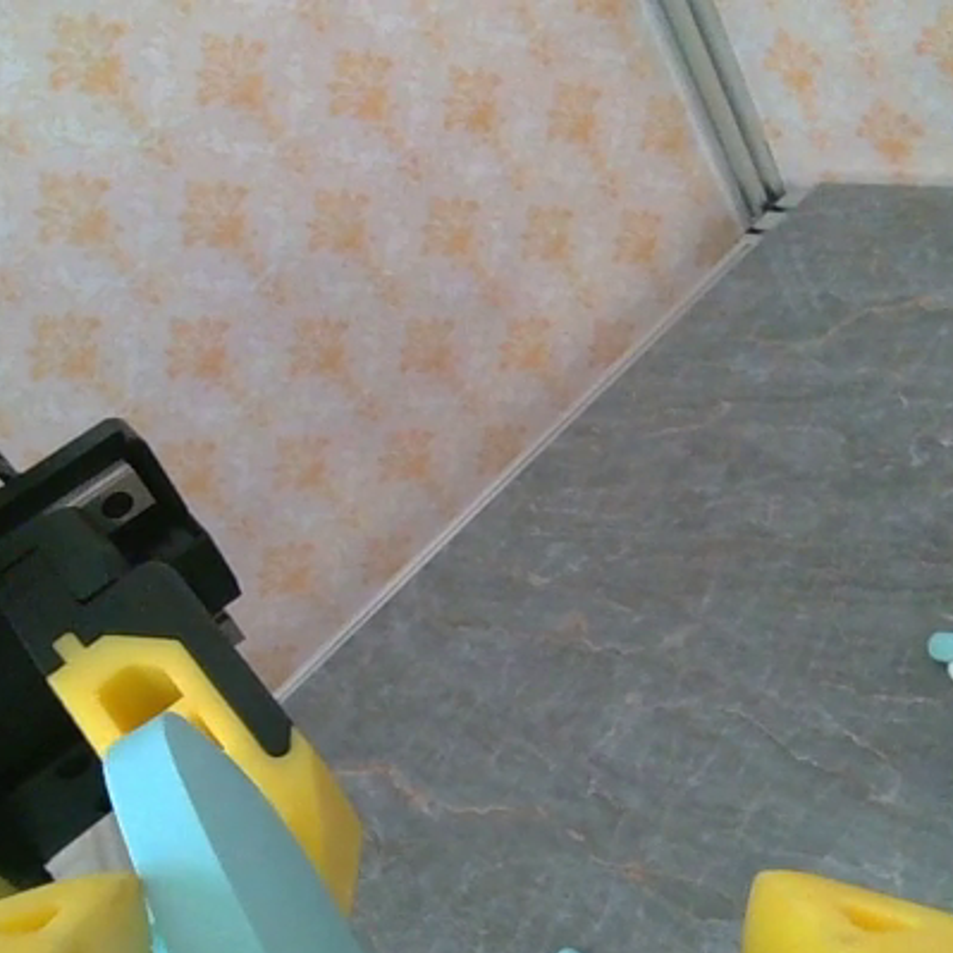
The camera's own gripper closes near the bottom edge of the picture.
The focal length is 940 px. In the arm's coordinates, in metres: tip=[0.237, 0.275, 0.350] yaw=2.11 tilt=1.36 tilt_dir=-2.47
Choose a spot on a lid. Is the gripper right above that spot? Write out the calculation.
Lid: pixel (256, 932)
Spot straight below the gripper: below the picture
Error right in the picture ≈ -0.012 m
Error up in the picture ≈ -0.004 m
Picture right, in the arm's axes = (cos(yaw), sin(yaw)) = (cos(2.11), sin(2.11)) = (-0.513, 0.858)
Picture up, in the arm's axes = (-sin(yaw), cos(yaw)) = (-0.858, -0.513)
Move = error right · picture right + error up · picture up = -0.012 · (-0.513, 0.858) + (-0.004) · (-0.858, -0.513) = (0.010, -0.008) m
Target = tip + move = (0.237, 0.275) + (0.010, -0.008) = (0.247, 0.267) m
Distance to move = √(0.010² + (-0.008)²) = 0.013 m
Lined up (within 0.02 m)? 0.013 < 0.02, so yes
